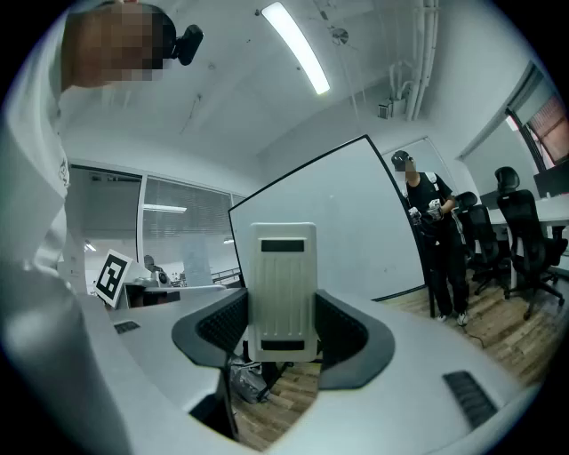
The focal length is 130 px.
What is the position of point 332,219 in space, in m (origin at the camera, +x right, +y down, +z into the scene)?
(0.256, -0.037, 0.725)

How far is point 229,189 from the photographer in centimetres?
211.7

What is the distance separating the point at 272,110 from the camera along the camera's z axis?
2.055 meters

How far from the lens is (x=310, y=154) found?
8.098 ft

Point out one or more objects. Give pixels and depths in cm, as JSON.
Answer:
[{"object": "eraser", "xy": [283, 289], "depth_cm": 9.2}]

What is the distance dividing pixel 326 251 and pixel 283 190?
48.0cm

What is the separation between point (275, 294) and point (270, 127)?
124.98 inches

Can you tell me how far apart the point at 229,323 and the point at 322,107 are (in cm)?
343.1

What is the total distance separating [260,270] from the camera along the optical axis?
9.3cm

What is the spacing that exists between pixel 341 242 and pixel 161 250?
1.661 m

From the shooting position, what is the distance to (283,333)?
0.082m

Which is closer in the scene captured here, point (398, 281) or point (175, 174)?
point (398, 281)

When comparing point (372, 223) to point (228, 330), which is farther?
point (372, 223)

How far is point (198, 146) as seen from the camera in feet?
5.809

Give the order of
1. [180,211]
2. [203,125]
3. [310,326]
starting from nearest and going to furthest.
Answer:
[310,326] → [180,211] → [203,125]

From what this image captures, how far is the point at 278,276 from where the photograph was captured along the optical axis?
0.093m

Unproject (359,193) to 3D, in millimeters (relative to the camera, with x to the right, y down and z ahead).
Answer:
(394, -179, 657)

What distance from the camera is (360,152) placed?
0.649m
